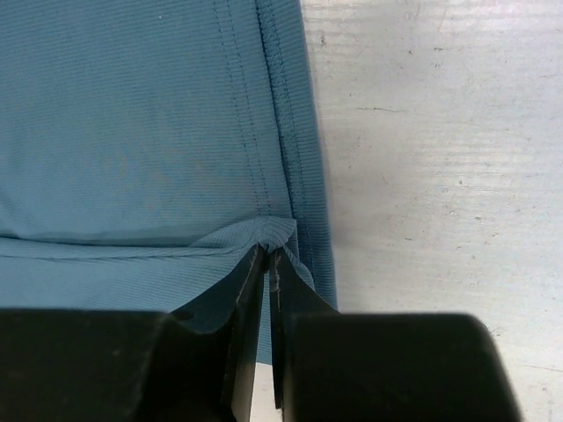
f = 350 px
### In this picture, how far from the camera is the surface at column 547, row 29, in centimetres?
10.9 cm

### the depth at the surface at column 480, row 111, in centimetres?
12.4 cm

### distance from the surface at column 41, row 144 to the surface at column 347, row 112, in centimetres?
16.3 cm

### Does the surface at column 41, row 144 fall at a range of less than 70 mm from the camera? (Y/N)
N

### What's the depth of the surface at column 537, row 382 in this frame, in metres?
0.171 m

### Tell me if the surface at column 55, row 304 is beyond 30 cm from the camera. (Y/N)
N

